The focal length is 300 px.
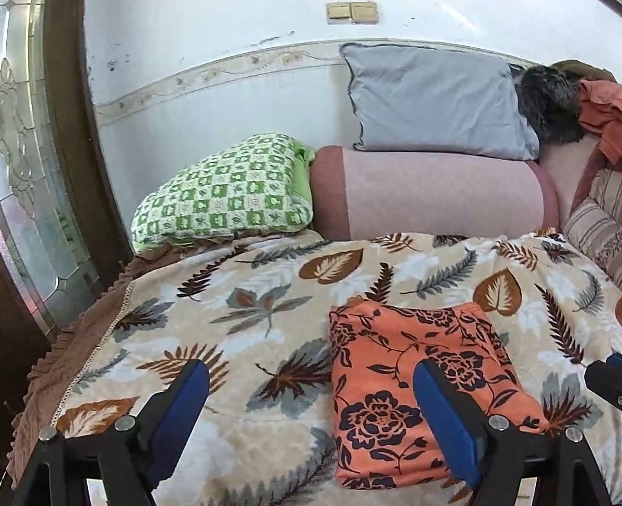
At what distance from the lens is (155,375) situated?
0.350 metres

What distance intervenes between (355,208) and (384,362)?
485 mm

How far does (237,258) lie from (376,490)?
51.4 centimetres

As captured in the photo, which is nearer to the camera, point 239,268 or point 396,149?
point 239,268

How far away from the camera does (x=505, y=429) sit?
0.199 ft

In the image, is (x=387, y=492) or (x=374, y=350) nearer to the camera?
(x=387, y=492)

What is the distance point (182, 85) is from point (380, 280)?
922 mm

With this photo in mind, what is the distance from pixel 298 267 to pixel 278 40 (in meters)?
0.767

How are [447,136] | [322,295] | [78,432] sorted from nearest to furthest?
[78,432], [322,295], [447,136]

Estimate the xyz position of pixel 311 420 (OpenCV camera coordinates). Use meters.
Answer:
(0.000, 0.192, 0.299)

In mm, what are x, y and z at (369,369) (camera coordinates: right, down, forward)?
(67, 131, 310)

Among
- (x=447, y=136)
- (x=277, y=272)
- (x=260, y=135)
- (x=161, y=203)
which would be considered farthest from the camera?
(x=260, y=135)

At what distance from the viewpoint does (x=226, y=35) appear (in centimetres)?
77.7

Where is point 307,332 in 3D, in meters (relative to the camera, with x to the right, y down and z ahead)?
(-0.005, 0.118, 0.428)

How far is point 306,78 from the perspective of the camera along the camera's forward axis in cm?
84.2

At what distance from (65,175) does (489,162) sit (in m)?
1.352

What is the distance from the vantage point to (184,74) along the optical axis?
2.722ft

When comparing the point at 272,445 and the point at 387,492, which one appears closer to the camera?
the point at 387,492

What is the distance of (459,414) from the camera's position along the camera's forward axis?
7.3 centimetres

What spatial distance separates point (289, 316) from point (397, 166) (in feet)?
1.680

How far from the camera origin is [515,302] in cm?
44.0

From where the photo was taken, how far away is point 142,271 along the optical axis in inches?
21.92

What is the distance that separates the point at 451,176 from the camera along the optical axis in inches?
28.24
